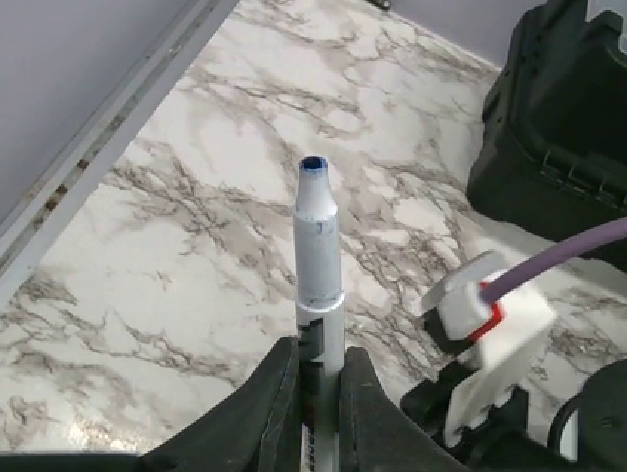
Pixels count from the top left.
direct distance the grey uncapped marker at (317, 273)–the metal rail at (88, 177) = 0.44 metres.
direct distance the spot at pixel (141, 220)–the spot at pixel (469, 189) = 0.32 metres.
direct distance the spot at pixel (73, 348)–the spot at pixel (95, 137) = 0.20 metres.
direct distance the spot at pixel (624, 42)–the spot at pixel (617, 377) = 0.33 metres.
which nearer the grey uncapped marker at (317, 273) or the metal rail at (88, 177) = The grey uncapped marker.
